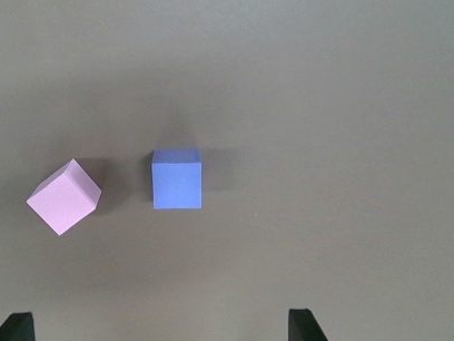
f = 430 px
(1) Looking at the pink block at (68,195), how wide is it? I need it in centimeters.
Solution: 7.7 centimeters or so.
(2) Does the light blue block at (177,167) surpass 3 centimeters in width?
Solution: yes
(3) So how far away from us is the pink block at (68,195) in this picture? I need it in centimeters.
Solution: About 52.3 centimeters from the camera.
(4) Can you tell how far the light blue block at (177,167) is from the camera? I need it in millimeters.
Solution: 521 millimeters, roughly.
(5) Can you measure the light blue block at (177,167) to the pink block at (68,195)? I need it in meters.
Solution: My estimate is 0.137 meters.
